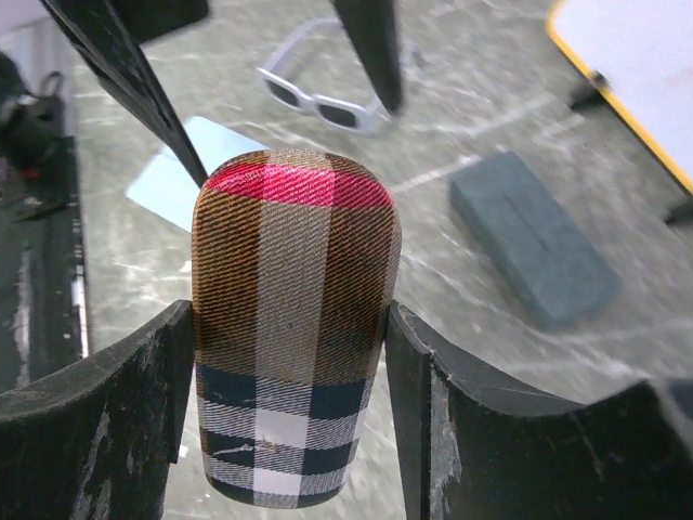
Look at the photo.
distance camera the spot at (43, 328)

459 mm

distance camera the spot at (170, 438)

116 mm

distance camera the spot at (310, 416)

157 mm

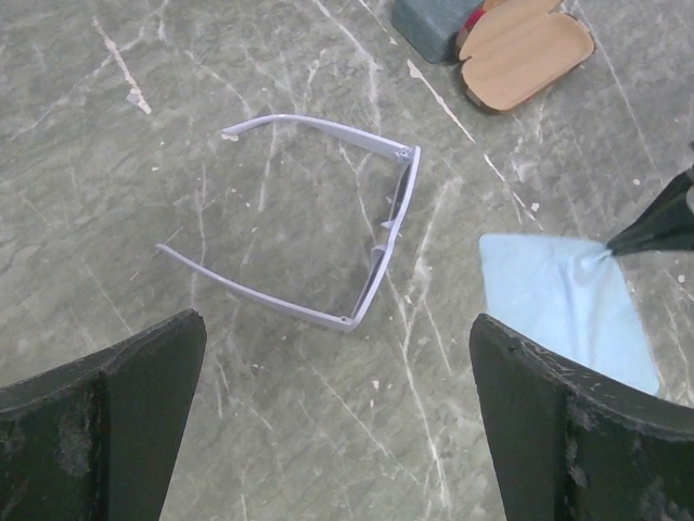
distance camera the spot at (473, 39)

409 mm

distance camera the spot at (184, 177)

357 mm

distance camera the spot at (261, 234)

351 mm

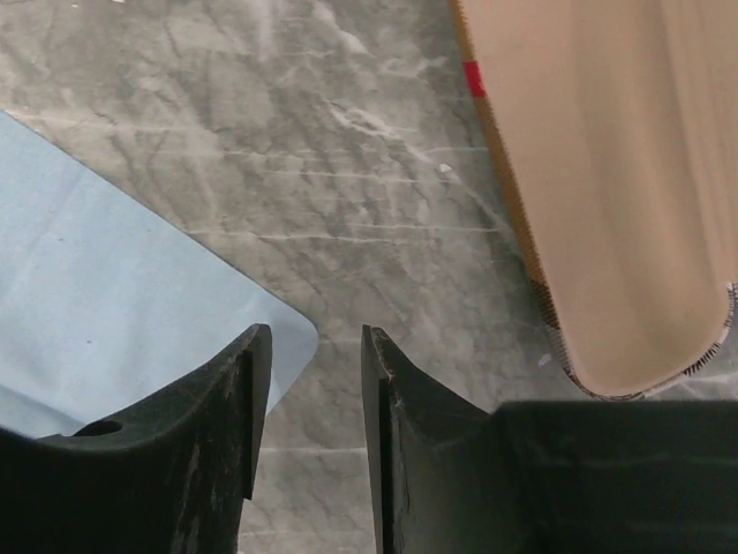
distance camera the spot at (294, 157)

146 mm

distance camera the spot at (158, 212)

142 mm

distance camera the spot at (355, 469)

178 mm

